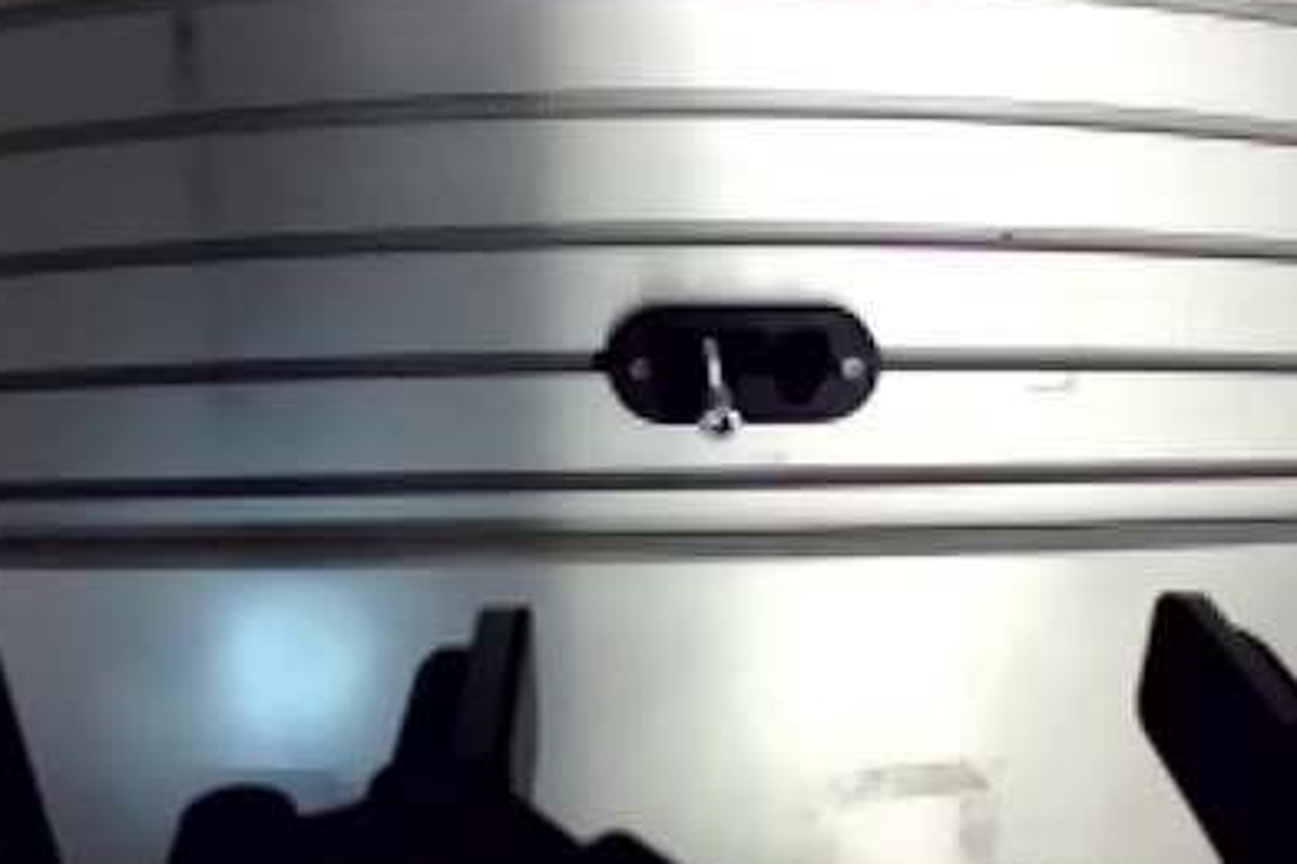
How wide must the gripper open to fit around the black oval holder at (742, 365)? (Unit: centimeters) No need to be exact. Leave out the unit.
4
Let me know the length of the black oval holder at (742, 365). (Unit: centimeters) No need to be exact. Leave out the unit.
11
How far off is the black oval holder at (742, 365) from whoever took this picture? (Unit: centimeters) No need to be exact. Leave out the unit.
48
